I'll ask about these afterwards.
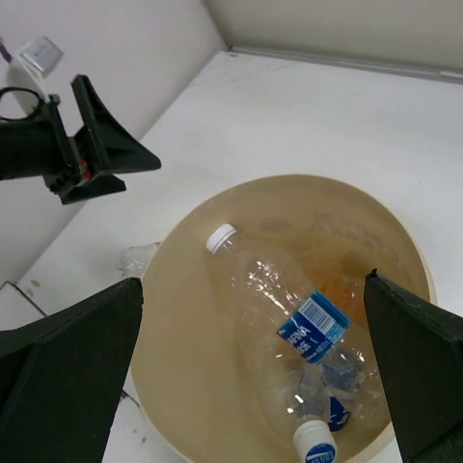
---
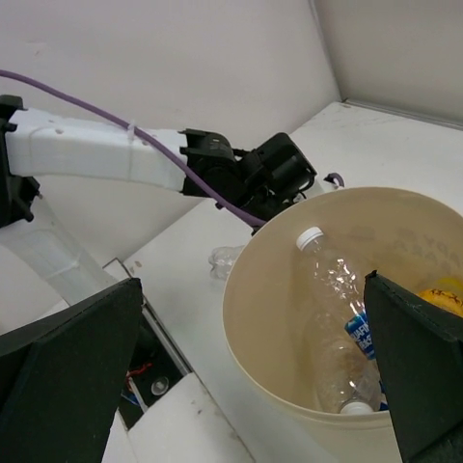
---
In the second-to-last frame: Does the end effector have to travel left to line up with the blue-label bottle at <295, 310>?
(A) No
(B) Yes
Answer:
(A) No
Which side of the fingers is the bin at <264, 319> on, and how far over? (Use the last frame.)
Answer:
right by 0.4 centimeters
